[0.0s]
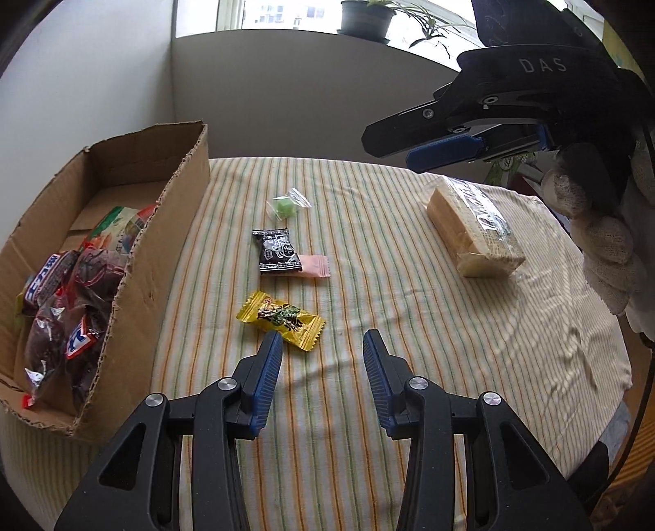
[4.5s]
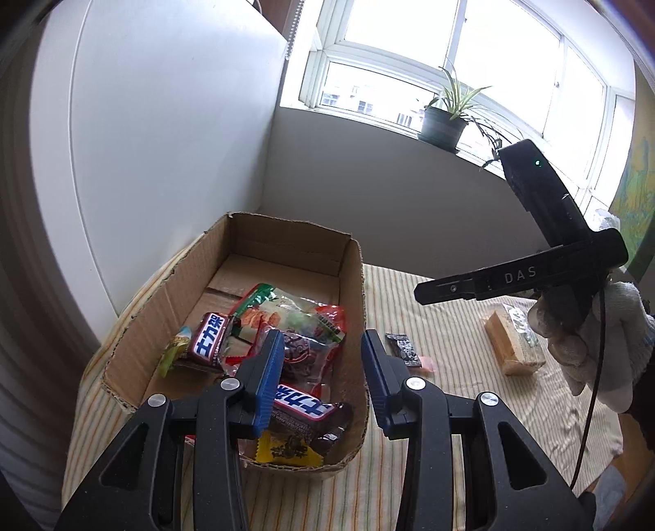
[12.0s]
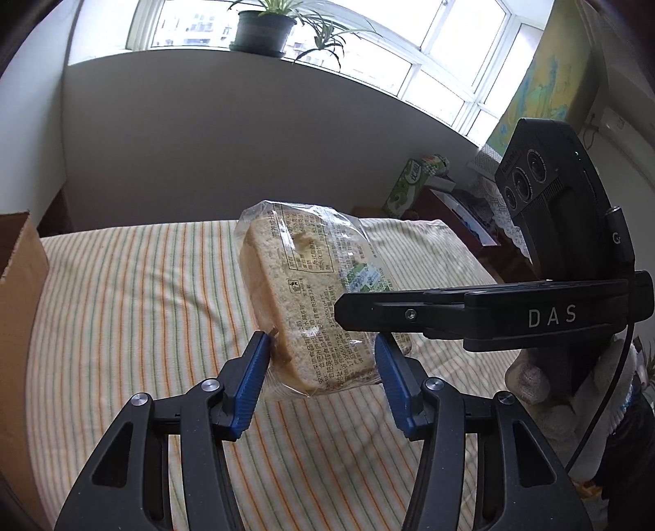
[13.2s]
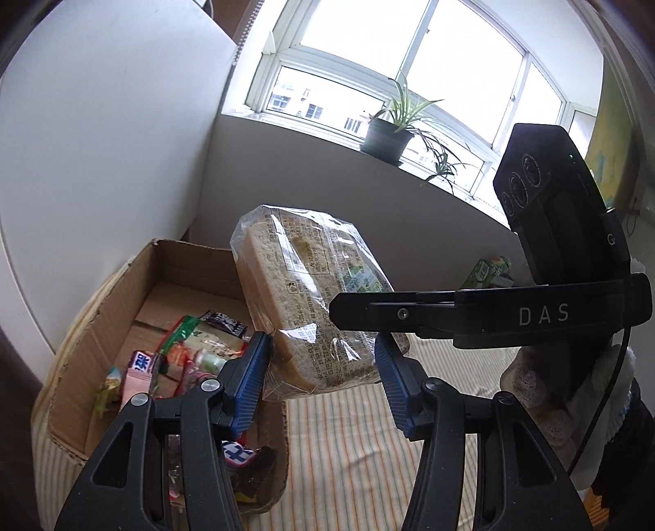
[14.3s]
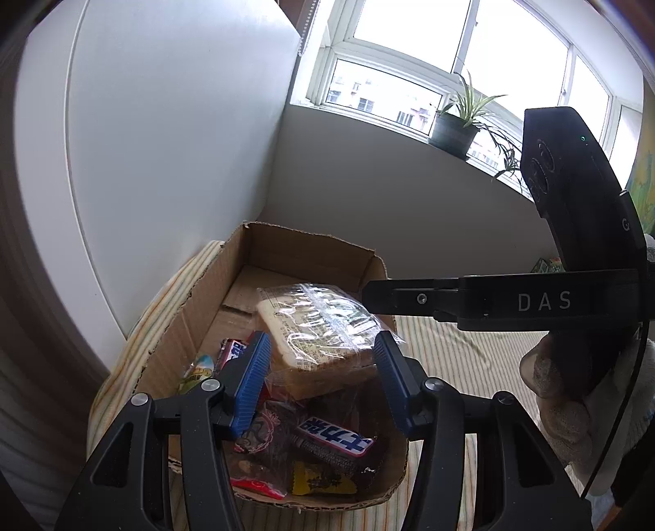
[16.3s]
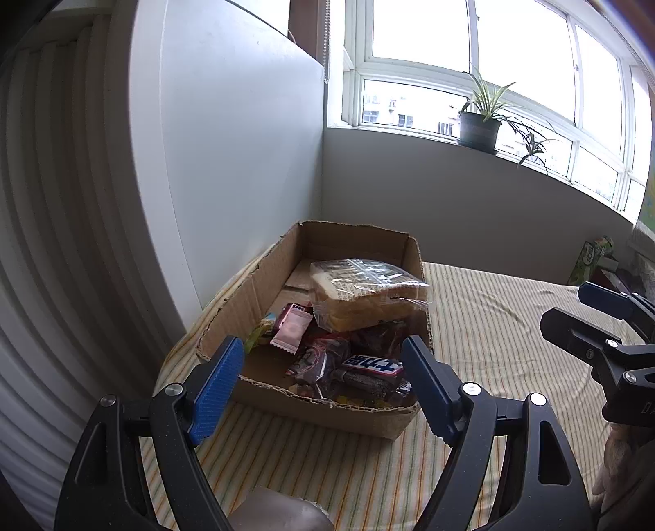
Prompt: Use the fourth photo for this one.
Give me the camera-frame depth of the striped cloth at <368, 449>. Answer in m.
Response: Approximately 0.20 m.

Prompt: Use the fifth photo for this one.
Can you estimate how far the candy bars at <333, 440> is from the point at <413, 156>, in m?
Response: It comes to 0.70 m.

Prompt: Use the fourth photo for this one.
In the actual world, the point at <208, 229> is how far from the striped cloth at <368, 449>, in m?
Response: About 0.73 m apart.

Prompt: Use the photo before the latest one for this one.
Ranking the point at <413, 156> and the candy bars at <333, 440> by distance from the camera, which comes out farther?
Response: The point at <413, 156> lies farther out.

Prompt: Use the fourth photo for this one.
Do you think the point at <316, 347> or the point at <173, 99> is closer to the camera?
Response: The point at <316, 347> is the nearer one.

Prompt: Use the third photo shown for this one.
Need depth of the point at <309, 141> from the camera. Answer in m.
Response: Its depth is about 0.65 m.

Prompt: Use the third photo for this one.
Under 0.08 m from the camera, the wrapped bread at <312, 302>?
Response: No

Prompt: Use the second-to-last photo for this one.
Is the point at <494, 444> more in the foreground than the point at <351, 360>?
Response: Yes

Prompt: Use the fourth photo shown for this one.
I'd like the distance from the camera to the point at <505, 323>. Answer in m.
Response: The camera is 0.07 m from the point at <505, 323>.

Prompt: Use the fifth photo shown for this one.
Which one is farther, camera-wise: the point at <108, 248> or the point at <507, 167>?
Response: The point at <507, 167>.

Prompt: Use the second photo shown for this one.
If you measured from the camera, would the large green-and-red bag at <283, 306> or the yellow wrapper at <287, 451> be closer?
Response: It's the yellow wrapper.

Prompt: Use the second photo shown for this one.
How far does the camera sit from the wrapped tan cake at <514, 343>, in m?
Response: That's 0.25 m.

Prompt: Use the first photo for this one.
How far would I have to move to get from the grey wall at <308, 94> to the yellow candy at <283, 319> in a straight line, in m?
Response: approx 0.63 m

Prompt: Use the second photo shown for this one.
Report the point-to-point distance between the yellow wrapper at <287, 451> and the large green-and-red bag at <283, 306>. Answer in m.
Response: My estimate is 0.14 m.

